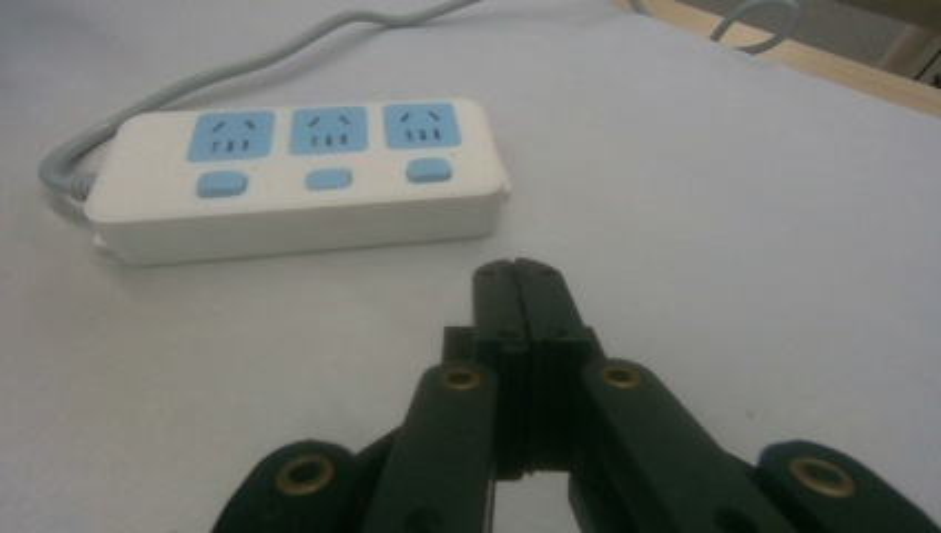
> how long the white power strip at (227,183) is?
~16.4 centimeters.
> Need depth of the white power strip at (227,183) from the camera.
~19.2 centimeters.
